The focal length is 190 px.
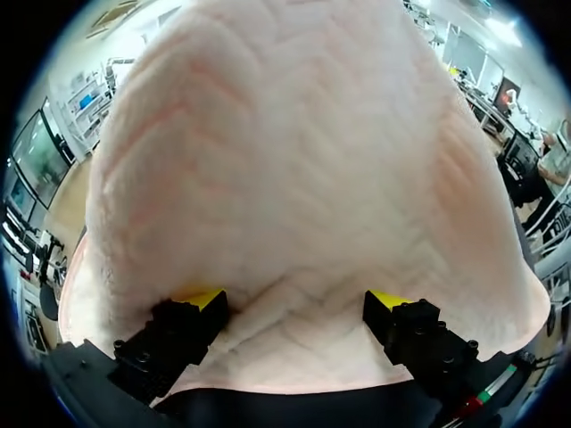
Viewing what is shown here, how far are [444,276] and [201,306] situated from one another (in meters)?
0.171

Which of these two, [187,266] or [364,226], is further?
[364,226]

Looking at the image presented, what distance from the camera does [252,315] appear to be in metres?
0.100

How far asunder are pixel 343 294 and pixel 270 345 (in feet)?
0.181

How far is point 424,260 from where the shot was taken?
11.7cm

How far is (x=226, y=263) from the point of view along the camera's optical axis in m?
0.100

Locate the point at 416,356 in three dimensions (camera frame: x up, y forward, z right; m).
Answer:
(-0.052, 0.047, 0.047)

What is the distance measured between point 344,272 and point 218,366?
104 millimetres

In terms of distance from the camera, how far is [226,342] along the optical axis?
9.4 centimetres

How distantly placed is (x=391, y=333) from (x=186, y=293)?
10.5 cm

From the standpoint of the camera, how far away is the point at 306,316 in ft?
0.339

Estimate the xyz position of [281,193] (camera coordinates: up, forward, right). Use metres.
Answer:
(0.015, 0.102, -0.007)

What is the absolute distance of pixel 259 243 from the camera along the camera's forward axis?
103 millimetres

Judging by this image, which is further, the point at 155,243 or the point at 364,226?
the point at 364,226

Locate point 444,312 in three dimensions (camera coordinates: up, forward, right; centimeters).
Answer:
(-7.4, 10.4, 12.4)

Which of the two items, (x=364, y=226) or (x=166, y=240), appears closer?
(x=166, y=240)

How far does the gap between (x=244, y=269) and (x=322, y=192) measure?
62 millimetres

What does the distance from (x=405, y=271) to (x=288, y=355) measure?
0.097 meters

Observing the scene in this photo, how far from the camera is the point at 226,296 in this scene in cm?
9.7

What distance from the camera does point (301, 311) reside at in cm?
10.4

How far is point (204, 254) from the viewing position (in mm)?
96
